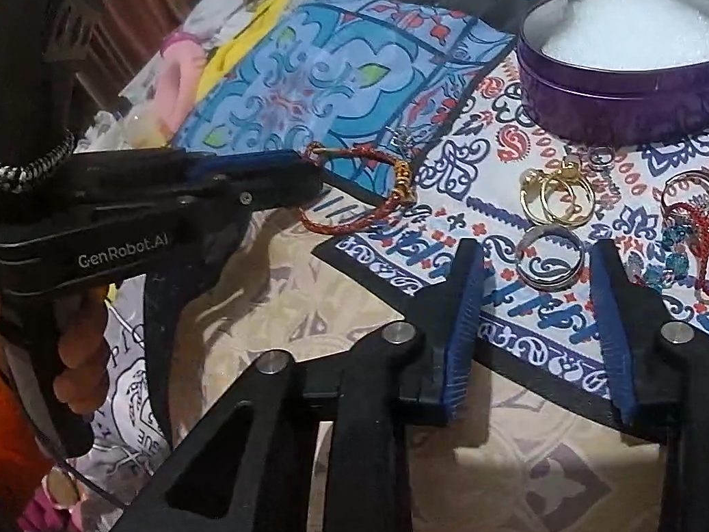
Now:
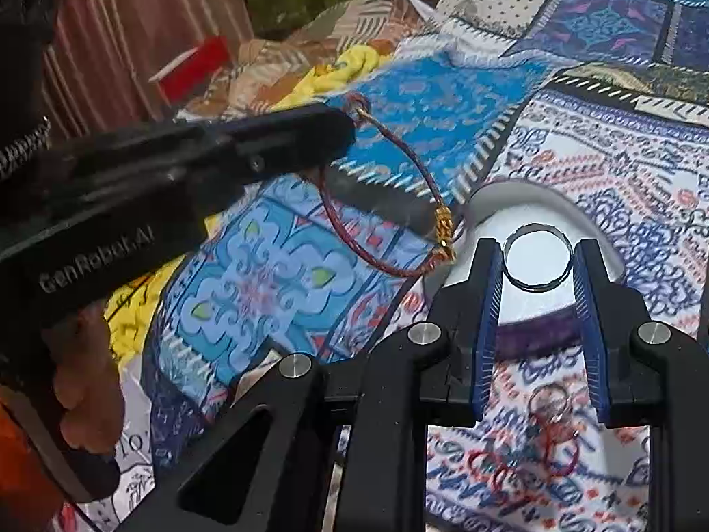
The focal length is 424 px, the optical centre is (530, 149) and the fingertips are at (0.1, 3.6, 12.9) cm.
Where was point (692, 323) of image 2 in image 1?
out of view
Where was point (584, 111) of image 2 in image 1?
out of view
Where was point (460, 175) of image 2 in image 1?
out of view
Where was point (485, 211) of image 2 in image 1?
out of view
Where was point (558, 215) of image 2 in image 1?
out of view
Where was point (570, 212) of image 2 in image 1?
out of view
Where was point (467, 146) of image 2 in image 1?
out of view
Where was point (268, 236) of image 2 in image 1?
[306, 37]
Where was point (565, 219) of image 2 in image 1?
out of view
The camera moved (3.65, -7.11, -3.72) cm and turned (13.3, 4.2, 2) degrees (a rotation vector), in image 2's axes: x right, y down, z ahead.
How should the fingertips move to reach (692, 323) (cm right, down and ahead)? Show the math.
Same point in image 1: out of view, so can't triangulate
Depth by eye ≈ 19.9 cm
Right of the camera ≈ 8.6 cm
Down from the camera ≈ 9.2 cm
Offset = (right, down, depth) - fingertips = (8.6, 9.2, 19.9) - (0.1, 3.6, 12.9) = (8.5, 5.6, 7.0) cm
Between the fingers? no
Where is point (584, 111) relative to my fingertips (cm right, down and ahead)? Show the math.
Same point in image 1: out of view, so can't triangulate
Depth by eye ≈ 35.4 cm
Right of the camera = (x - centre x) · depth / focal length = (584 - 530) · 35.4 / 424 = 4.5 cm
Down from the camera = (y - centre y) · depth / focal length = (111 - 149) · 35.4 / 424 = -3.2 cm
Offset = (right, down, depth) - fingertips = (4.5, -3.2, 35.4) - (0.1, 3.6, 12.9) = (4.4, -6.8, 22.5) cm
Between the fingers? no
